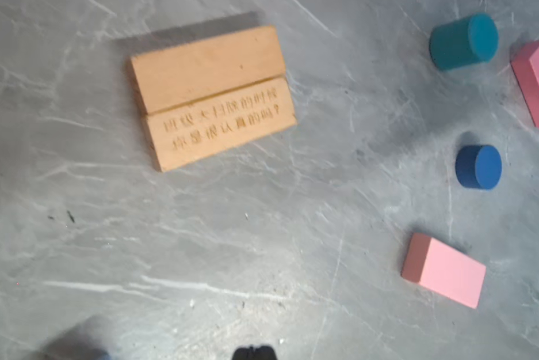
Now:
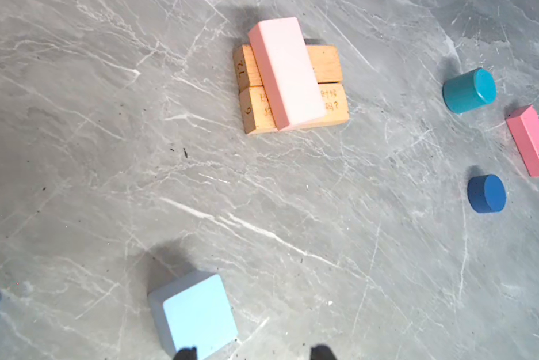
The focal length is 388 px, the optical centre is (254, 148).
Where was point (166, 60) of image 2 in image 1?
[24, 96]
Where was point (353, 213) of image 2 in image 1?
[308, 232]
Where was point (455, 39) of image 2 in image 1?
out of view
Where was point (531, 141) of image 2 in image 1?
out of view
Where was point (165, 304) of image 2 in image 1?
out of view
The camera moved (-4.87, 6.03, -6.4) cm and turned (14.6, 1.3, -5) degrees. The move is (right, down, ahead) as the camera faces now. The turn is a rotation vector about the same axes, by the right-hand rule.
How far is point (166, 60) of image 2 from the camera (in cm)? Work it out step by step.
Match in image 1: (24, 96)
Lens distortion: small, but non-square pixels can throw off triangulation
Depth by eye: about 22.6 cm
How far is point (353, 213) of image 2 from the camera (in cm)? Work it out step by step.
Match in image 1: (308, 232)
Lens distortion: small
Without the rotation = (308, 232) rotated by (-14.6, -1.3, 5) degrees = (291, 348)
Parallax in y = 348 - 213 = 135 px
Pixels from centre = 348 - 148 = 200 px
Depth = (focal length * move down - pixels from centre * move ahead) / parallax = (388 * 6.03 - 200 * (-6.4)) / 135 = (2339.64 - (-1280)) / 135 = 3619.64 / 135 = 26.8 cm
